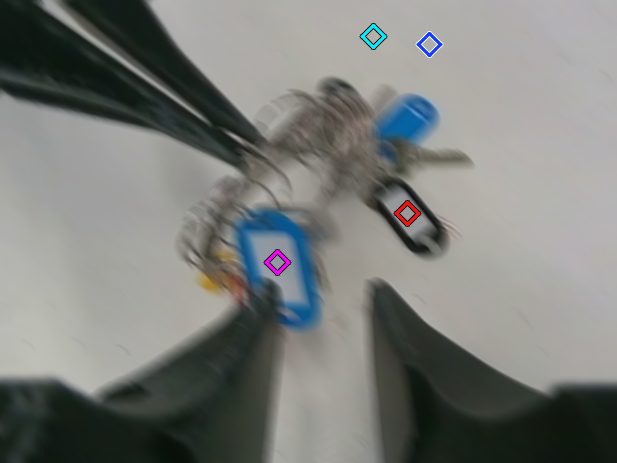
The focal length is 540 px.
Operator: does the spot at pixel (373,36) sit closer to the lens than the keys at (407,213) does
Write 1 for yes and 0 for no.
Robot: 0
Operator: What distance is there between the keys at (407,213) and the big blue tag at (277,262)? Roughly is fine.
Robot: Around 14 cm.
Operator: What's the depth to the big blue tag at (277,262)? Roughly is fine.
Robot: Around 16 cm.
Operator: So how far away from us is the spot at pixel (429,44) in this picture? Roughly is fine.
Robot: Around 34 cm.
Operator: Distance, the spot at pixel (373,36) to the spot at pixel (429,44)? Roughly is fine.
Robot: Around 4 cm.
